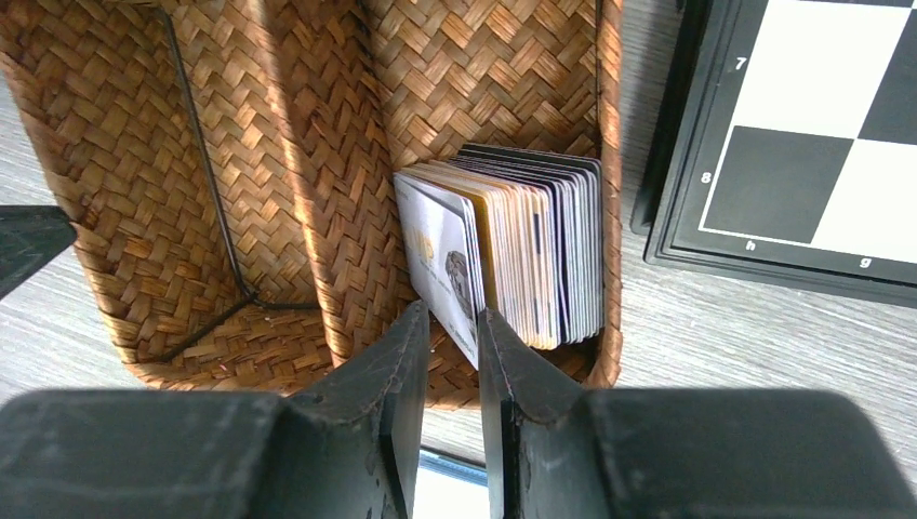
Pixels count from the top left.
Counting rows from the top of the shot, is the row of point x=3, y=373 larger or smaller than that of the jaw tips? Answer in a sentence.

The row number is larger for point x=3, y=373.

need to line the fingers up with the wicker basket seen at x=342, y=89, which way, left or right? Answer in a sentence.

To center on the wicker basket, the arm must translate left.

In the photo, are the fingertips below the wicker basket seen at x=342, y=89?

Yes.

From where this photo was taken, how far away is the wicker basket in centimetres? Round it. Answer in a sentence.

The z-distance from the camera to the wicker basket is 17 cm.

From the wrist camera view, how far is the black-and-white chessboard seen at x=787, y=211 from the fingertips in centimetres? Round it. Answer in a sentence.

The Euclidean distance from the gripper fingertips to the black-and-white chessboard is 12 cm.

